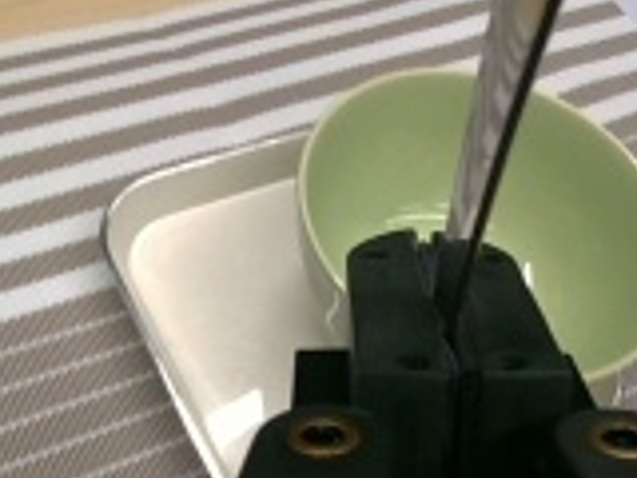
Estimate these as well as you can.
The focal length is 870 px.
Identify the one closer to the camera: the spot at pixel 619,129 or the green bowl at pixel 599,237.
green bowl at pixel 599,237

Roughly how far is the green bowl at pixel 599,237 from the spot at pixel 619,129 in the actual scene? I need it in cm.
11.3

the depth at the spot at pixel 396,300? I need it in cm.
10.1

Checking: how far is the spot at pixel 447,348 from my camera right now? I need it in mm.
89

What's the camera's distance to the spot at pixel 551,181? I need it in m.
0.308

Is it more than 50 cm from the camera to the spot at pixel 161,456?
no

